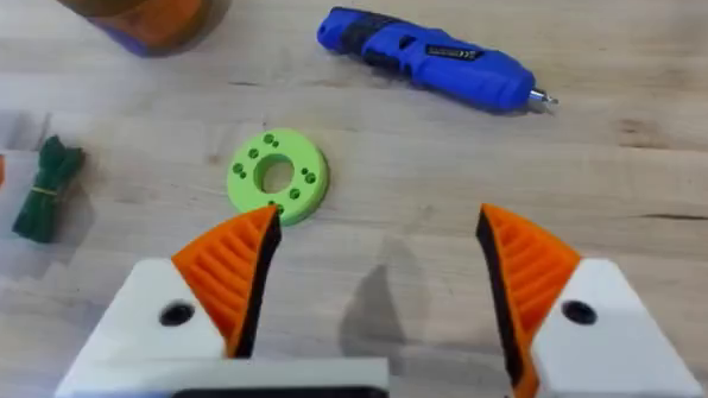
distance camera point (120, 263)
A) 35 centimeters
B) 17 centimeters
A) 35 centimeters
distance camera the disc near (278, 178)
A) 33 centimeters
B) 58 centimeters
A) 33 centimeters
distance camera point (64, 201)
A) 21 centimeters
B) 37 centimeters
B) 37 centimeters
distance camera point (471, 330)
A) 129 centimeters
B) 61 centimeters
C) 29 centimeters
C) 29 centimeters
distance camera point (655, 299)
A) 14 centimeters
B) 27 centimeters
B) 27 centimeters
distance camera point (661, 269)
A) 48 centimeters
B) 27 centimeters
B) 27 centimeters
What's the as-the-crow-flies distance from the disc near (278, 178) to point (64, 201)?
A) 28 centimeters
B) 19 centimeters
B) 19 centimeters
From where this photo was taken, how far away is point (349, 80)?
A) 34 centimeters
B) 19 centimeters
A) 34 centimeters
